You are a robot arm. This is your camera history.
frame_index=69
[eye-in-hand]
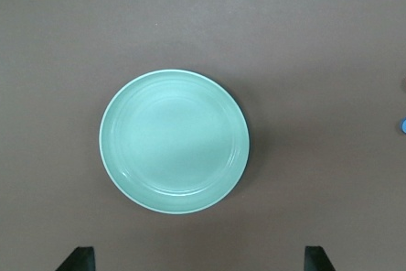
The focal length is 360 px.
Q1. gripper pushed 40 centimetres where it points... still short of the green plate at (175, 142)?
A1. no

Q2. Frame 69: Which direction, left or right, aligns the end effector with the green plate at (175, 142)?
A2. left

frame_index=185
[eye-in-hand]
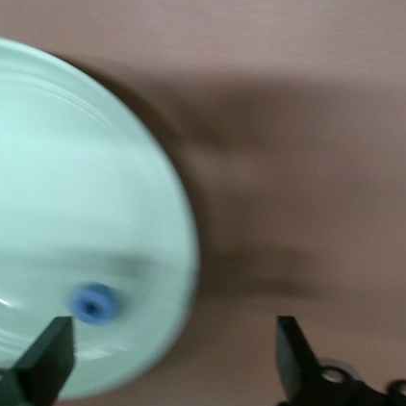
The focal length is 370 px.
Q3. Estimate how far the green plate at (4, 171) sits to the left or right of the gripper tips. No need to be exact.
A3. 9 centimetres to the left

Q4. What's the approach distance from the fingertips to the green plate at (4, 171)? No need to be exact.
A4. 4 centimetres

